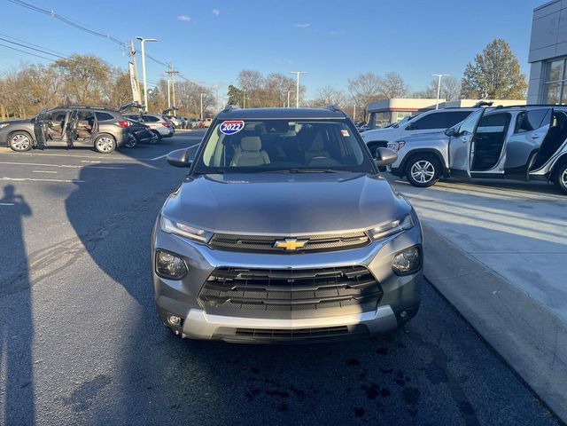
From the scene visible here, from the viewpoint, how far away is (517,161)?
9.16 metres

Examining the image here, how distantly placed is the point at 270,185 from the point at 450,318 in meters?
1.94

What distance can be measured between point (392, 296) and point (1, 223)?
6.62 metres

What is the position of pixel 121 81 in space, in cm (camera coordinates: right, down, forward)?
(-2273, -1849, 6050)

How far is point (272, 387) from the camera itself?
9.08 feet

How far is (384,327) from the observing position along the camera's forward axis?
270 centimetres

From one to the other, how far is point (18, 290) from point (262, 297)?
300 centimetres

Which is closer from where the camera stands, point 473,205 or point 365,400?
point 365,400

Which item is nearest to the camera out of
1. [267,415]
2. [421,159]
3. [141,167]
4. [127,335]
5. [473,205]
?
[267,415]

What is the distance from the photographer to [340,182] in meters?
3.47

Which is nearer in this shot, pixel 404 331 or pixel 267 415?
pixel 267 415

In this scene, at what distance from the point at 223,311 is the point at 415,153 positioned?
28.2 ft

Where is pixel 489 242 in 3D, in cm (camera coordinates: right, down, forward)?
(267, 38, 557)

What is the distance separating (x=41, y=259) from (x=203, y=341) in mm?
3209

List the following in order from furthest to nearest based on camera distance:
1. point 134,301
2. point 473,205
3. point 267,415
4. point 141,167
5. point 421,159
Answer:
point 141,167 → point 421,159 → point 473,205 → point 134,301 → point 267,415

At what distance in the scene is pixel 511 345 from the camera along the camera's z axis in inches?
127

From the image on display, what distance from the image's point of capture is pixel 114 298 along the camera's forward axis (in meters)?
4.06

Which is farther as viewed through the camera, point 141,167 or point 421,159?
point 141,167

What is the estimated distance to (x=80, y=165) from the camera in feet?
47.9

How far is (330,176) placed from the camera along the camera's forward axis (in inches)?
145

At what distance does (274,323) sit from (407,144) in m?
8.60

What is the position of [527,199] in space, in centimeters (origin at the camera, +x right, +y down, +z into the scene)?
(489, -27, 862)

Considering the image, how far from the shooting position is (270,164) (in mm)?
4055
